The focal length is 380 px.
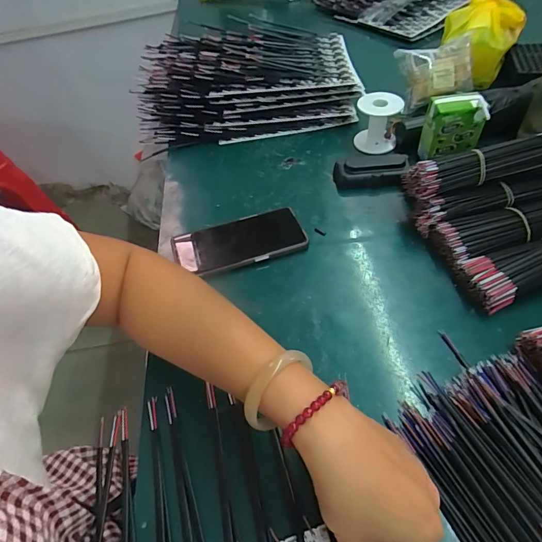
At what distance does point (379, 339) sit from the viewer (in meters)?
0.380

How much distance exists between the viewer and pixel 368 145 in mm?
587

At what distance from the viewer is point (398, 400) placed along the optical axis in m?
0.341

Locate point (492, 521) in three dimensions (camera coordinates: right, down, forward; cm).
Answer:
(16.1, 18.2, 27.5)

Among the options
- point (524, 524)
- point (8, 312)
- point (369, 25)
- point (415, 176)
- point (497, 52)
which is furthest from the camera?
point (369, 25)

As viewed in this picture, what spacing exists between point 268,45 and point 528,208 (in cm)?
49.6

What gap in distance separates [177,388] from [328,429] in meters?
0.177

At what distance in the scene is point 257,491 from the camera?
0.308 meters

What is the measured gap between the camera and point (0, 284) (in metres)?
0.222

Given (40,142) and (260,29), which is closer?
(260,29)

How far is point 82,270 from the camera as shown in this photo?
270 millimetres

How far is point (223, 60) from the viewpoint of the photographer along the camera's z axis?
2.105 feet

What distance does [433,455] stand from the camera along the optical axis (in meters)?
0.310

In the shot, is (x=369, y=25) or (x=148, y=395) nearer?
(x=148, y=395)

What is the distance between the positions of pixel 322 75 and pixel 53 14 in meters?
1.059

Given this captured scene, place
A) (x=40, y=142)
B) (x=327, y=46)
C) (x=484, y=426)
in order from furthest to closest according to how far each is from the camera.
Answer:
(x=40, y=142) → (x=327, y=46) → (x=484, y=426)

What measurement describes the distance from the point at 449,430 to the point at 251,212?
0.338 m

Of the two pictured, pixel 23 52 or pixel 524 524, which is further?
pixel 23 52

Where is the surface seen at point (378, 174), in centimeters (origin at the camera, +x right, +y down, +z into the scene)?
(14.8, -13.3, 52.0)

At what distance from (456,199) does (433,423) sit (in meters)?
0.256

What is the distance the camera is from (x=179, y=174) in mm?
594

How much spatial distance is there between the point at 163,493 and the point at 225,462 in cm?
5.5

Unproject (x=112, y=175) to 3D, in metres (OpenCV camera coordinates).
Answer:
(-0.664, -0.398, 1.580)
